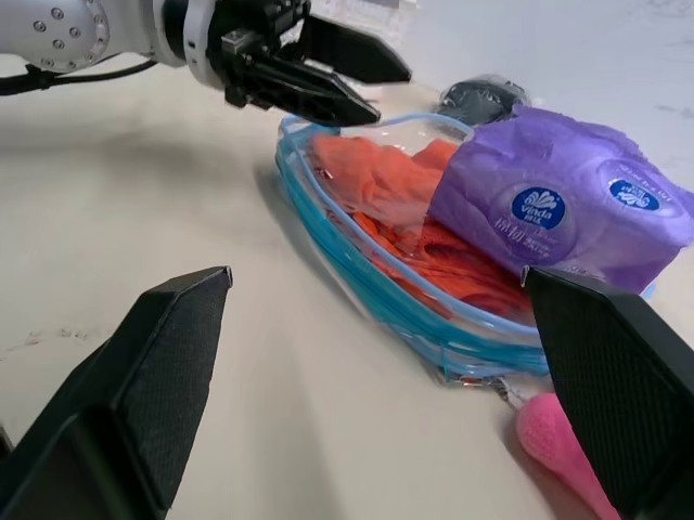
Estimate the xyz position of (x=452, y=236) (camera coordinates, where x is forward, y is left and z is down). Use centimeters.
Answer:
(27.2, -7.1, -1.5)

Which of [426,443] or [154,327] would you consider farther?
[426,443]

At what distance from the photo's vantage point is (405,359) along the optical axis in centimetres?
21.1

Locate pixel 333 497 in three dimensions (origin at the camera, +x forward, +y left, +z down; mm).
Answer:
(148, 3, 83)

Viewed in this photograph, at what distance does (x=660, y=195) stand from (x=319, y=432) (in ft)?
0.683

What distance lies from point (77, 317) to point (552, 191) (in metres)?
0.246

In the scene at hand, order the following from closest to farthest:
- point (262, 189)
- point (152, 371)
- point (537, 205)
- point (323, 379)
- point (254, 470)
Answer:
point (152, 371)
point (254, 470)
point (323, 379)
point (537, 205)
point (262, 189)

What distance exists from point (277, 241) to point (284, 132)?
0.092 m

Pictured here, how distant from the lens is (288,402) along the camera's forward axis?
177mm

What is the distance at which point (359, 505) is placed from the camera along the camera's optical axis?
0.485 feet

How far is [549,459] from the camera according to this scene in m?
0.176

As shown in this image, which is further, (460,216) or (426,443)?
(460,216)

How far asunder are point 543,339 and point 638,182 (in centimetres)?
18.3

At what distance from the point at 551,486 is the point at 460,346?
0.068 meters

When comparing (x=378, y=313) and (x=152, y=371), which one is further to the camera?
(x=378, y=313)

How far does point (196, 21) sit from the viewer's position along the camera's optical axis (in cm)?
22.7

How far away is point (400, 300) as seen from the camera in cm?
22.1

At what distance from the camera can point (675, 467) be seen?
0.057 metres

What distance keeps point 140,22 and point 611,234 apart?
0.942ft

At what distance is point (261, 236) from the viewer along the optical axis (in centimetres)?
27.6

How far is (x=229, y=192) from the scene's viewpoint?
315 mm

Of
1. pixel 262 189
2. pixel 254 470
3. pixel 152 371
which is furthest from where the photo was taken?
pixel 262 189

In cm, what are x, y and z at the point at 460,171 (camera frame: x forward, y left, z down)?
(25.7, -7.2, -5.3)
